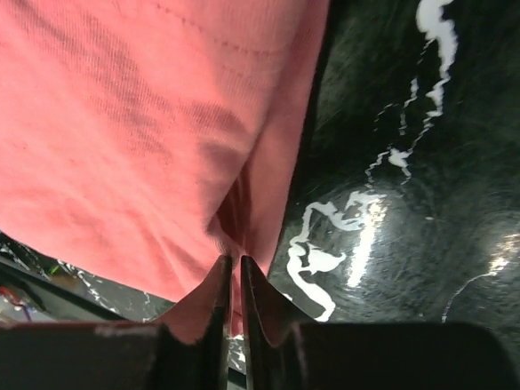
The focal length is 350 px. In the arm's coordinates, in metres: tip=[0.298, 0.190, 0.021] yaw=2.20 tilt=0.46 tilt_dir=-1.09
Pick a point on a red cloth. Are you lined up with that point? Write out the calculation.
Red cloth: pixel (125, 131)
Going straight down, the gripper lands at: (249, 238)
Gap right in the picture ≈ -0.039 m
Gap up in the picture ≈ 0.057 m
Picture right, in the arm's axes = (cos(yaw), sin(yaw)) = (cos(2.20), sin(2.20)) = (-0.589, 0.808)
Picture up, in the arm's axes = (-sin(yaw), cos(yaw)) = (-0.808, -0.589)
Move = gap right · picture right + gap up · picture up = -0.039 · (-0.589, 0.808) + 0.057 · (-0.808, -0.589) = (-0.023, -0.065) m
Target = tip + move = (0.298, 0.190) + (-0.023, -0.065) = (0.275, 0.125) m
Length of the move = √((-0.023)² + (-0.065)²) = 0.069 m
Lined up (within 0.02 m)? 0.069 ≥ 0.02, so no
